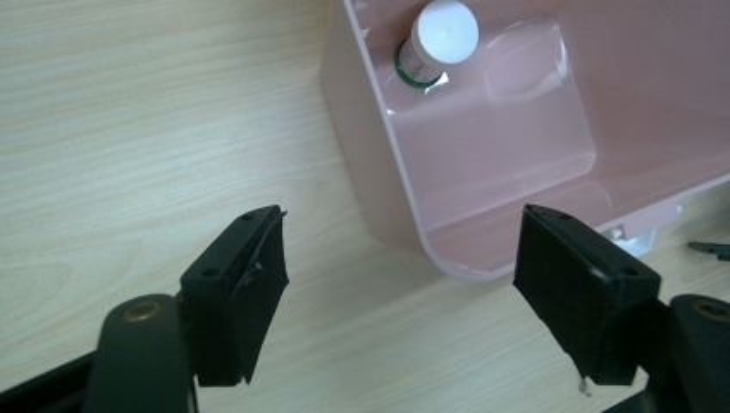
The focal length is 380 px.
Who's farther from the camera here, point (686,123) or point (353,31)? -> point (686,123)
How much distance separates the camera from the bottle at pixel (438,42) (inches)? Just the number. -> 8.9
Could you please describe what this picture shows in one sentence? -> A black two-fingered gripper is seen above a light wood-grain surface, near a pink plastic bin holding a small container with a white lid.
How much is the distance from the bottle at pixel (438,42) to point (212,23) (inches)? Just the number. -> 6.0
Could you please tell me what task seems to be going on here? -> The gripper seems to be either picking up a small white-capped container from a pink bin or placing it there.
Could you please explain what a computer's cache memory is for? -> Cache memory keeps frequently used data close to the processor so that it can be accessed more quickly.
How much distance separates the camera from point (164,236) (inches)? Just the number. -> 9.6
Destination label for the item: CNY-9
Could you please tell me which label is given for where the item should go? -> The item should go to the place labelled CNY-9.
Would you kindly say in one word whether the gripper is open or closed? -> Open
